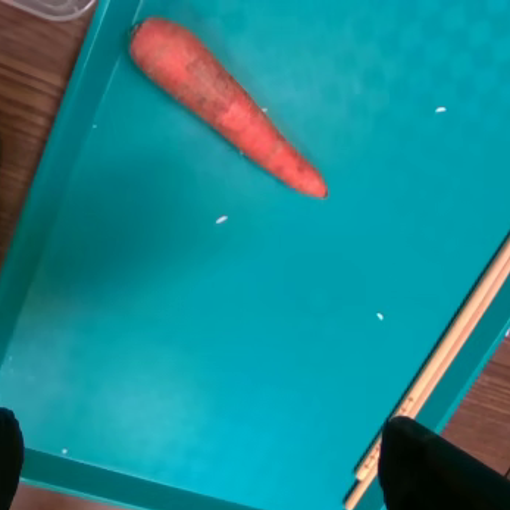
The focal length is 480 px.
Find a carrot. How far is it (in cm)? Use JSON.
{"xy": [174, 58], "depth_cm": 21.8}
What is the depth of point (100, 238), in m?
0.27
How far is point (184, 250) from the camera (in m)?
0.28
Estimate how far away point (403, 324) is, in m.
0.31
